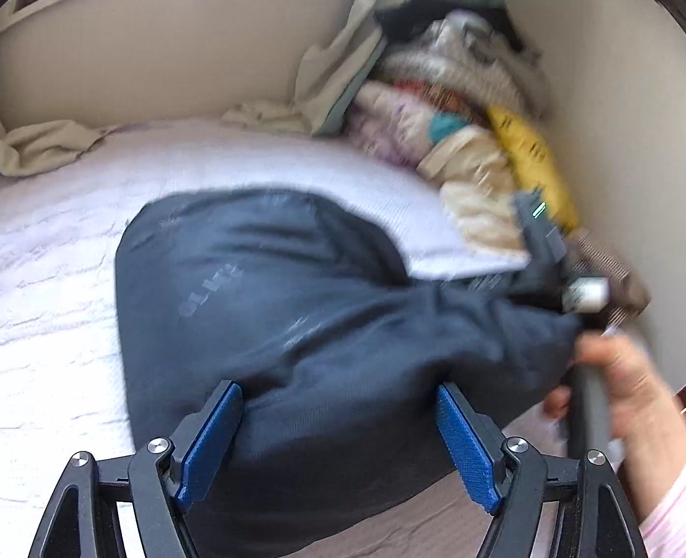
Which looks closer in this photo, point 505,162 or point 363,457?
point 363,457

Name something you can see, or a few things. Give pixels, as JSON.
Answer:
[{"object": "pink sleeve", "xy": [677, 522]}, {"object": "pale quilted bed", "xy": [28, 316]}, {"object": "jacket", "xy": [297, 326]}]

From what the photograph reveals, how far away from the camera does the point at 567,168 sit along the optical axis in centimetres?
68.6

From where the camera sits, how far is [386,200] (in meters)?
0.541

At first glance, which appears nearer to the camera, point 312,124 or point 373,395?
point 373,395

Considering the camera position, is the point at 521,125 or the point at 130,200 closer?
the point at 130,200

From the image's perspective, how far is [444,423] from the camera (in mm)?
98

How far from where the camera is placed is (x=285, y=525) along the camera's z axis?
0.318 feet

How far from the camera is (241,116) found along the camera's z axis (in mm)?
731

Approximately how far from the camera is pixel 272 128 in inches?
28.63

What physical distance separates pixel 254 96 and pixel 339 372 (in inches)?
36.61

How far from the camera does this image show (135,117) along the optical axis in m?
0.627

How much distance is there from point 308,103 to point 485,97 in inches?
19.00

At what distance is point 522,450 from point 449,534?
0.637 ft

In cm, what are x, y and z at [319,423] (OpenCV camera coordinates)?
(-0.8, 5.2, 10.1)

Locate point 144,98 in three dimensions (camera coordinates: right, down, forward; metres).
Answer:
(-0.553, -0.532, 0.602)

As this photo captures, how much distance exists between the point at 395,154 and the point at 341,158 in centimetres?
12.8

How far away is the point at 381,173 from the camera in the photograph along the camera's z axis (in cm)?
63.9
